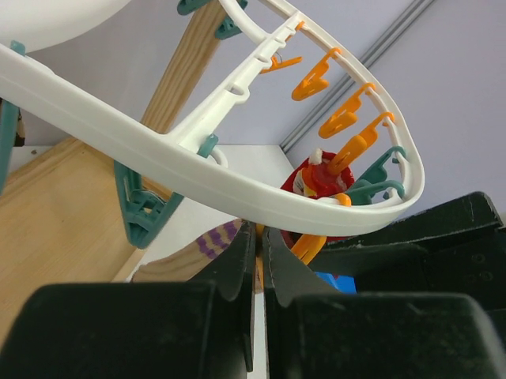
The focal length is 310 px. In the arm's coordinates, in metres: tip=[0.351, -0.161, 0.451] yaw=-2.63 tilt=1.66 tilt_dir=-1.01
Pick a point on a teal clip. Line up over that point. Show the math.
Teal clip: pixel (141, 233)
Where the gripper would land: below the image
Offset right in the image ≈ -0.048 m
Offset up in the image ≈ -0.003 m
Image right, in the arm's axes = (cos(yaw), sin(yaw)) = (cos(-2.63), sin(-2.63)) = (-0.872, -0.490)
Image up, in the arm's axes = (-sin(yaw), cos(yaw)) = (0.490, -0.872)
Move = offset right × image right + offset up × image up = -0.048 × (-0.872, -0.490) + (-0.003) × (0.490, -0.872) = (0.040, 0.026) m
Target = tip + move = (0.351, -0.161) + (0.040, 0.026) = (0.391, -0.135) m
Distance to move = √(0.040² + 0.026²) = 0.048 m
Lined up already (within 0.02 m)? 0.048 ≥ 0.02, so no
